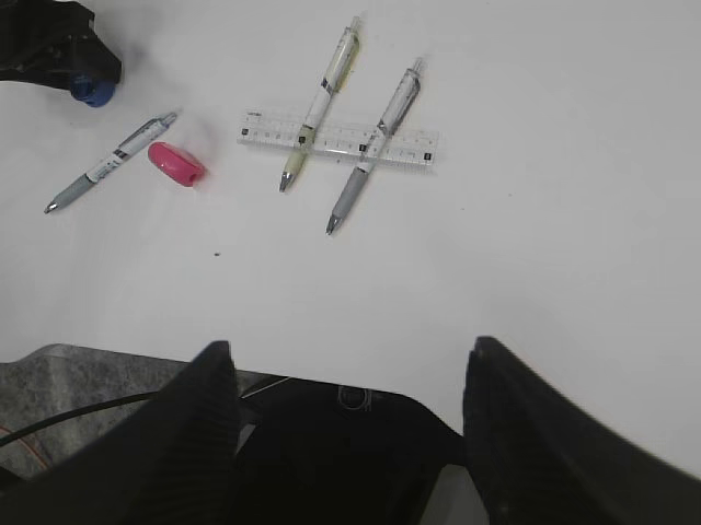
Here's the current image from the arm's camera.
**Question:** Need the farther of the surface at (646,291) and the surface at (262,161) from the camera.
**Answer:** the surface at (262,161)

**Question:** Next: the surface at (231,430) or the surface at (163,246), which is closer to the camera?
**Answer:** the surface at (231,430)

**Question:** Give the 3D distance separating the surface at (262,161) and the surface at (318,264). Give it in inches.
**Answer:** 3.9 inches

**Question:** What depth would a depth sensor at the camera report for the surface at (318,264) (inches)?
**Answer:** 16.3 inches

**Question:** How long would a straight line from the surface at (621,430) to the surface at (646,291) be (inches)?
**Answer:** 3.5 inches

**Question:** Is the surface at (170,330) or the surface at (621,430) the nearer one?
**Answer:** the surface at (621,430)

